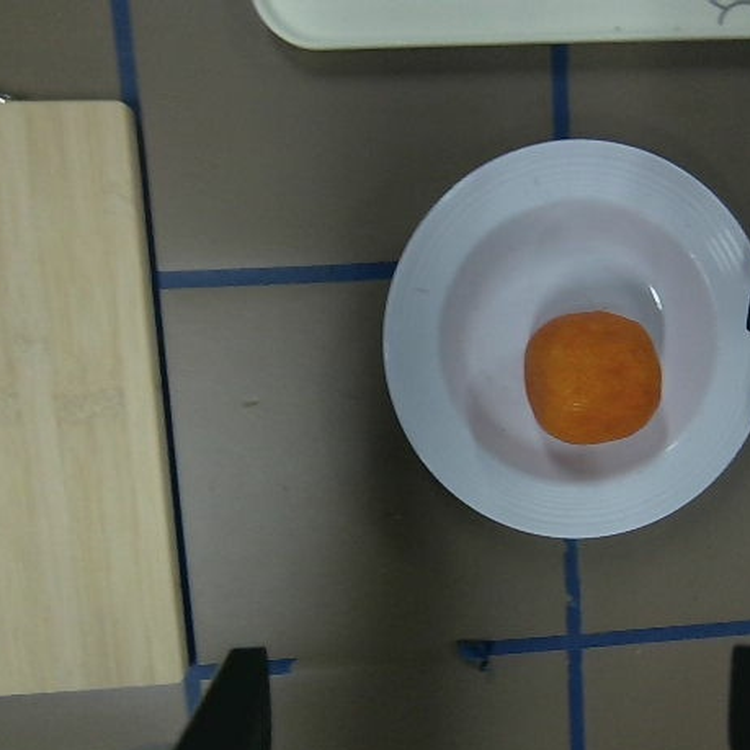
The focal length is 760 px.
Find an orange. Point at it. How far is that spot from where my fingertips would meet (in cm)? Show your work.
Where the fingertips would meet: pixel (492, 667), depth ~ 16.0 cm
Orange: pixel (590, 363), depth ~ 39.6 cm
Forward = object depth - fingertip depth = 39.6 - 16.0 = 23.6 cm
Right of the fingertips ~ 6.9 cm
Down from the fingertips ~ -7.4 cm
Straight-line distance = sqrt(forward**2 + right**2 + down**2) = sqrt(23.6**2 + 6.9**2 + (-7.4)**2) = 25.7 cm
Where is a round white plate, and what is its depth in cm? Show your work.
Position in the image: (562, 227)
Edge pixels: (578, 141), (578, 536)
Apparent size = 536 - 141 = 395 px
Actual size ~ 22.4 cm
Distance = focal length * actual size / apparent size = 760 * 22.4 / 395 = 43.1 cm
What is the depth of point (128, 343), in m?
0.436
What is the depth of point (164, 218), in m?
0.431
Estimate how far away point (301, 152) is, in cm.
43.3
